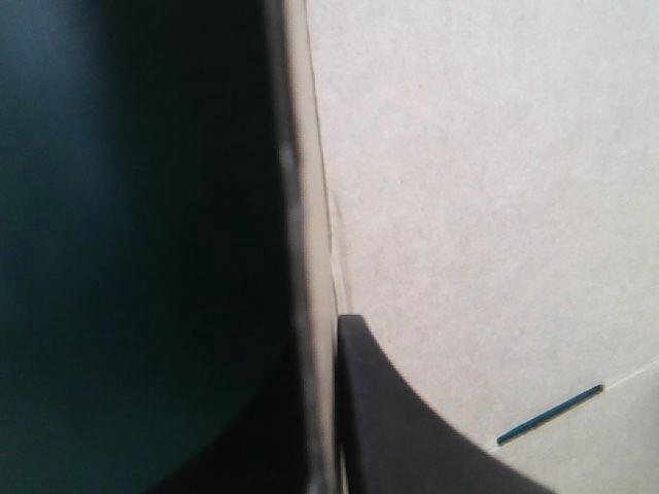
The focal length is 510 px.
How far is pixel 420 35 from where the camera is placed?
0.507 feet

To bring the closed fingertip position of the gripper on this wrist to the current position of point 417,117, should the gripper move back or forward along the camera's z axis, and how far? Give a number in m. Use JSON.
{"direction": "forward", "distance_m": 0.039}

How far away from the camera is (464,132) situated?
170 mm

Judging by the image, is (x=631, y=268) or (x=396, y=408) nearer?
(x=396, y=408)

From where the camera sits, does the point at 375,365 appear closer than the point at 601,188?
Yes

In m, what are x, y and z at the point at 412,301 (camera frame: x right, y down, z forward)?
(0.029, 0.026, 0.169)

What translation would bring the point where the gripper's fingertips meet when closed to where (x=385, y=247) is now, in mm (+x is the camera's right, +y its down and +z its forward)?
(17, -23, 41)

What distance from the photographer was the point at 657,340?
0.246 metres

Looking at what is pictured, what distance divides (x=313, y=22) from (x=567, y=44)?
104 mm

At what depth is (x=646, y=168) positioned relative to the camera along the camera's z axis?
0.221 m

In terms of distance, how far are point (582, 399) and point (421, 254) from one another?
121 mm

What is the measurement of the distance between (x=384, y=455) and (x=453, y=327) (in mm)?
121

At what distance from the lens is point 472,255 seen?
179mm

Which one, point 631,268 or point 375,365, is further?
point 631,268

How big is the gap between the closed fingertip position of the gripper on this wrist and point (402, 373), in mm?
60

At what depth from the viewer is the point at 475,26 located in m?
0.164

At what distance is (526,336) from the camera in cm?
20.0

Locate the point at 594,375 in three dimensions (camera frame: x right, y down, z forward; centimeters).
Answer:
(11.9, 6.8, 22.7)

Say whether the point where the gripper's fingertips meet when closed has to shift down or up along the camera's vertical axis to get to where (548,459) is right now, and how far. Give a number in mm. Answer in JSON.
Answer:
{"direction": "down", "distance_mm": 70}

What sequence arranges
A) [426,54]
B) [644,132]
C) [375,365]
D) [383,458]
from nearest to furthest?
[383,458] → [375,365] → [426,54] → [644,132]

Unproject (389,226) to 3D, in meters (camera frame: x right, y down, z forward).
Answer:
(0.020, 0.002, 0.160)

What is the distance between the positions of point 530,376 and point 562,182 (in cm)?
7.8

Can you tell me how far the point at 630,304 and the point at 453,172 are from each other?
125 millimetres

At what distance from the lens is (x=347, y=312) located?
15.6 centimetres

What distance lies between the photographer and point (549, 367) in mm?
211

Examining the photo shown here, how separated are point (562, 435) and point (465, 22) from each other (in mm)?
177

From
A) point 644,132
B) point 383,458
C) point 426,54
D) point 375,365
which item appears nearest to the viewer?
point 383,458
